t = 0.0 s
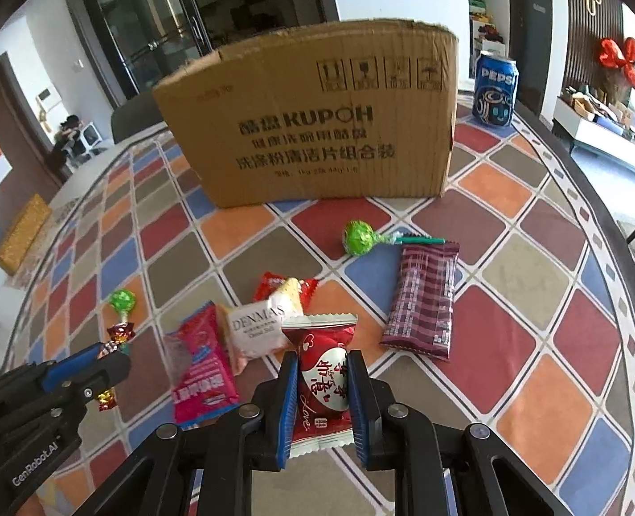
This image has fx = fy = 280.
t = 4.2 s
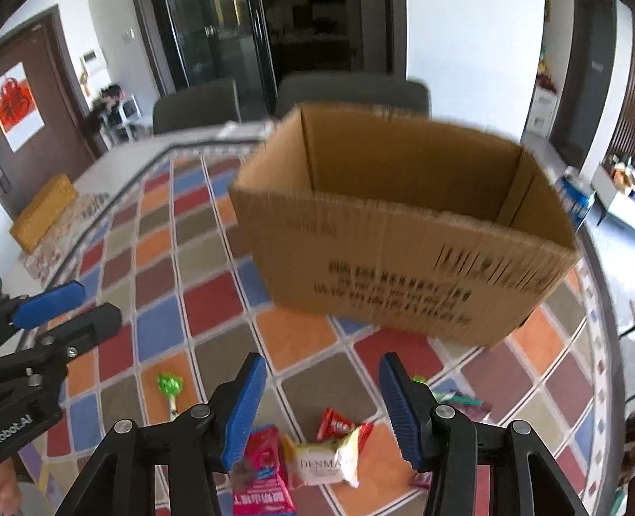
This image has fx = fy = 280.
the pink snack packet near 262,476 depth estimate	0.160 metres.
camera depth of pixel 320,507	0.151 metres.
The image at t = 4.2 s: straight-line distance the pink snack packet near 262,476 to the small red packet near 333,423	0.074 metres.
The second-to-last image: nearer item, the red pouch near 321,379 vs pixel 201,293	The red pouch near 321,379.
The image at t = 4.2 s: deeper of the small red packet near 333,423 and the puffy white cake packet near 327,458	The small red packet.
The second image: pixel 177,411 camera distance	0.208 metres.
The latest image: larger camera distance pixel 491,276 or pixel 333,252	Pixel 333,252.
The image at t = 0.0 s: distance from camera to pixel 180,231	0.278 metres.
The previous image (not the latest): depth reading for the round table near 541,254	0.176 metres.
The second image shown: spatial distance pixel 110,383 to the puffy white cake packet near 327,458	0.266 metres.
